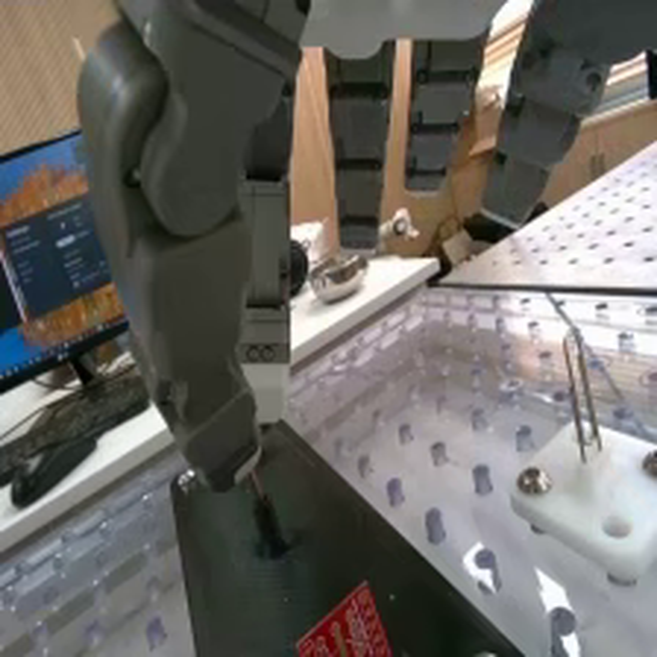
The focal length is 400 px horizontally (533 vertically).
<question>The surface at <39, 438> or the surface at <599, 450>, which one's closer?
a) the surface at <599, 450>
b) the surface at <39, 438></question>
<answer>a</answer>
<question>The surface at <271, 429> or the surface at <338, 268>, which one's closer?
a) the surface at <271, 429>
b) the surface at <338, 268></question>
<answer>a</answer>
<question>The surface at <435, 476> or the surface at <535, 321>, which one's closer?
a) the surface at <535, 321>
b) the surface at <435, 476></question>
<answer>b</answer>
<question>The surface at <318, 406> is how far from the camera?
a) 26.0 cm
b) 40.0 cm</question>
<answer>a</answer>
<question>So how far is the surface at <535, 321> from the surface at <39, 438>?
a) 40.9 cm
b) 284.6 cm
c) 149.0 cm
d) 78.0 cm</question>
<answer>d</answer>
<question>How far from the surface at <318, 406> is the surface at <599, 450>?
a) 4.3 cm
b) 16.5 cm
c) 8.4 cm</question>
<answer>b</answer>
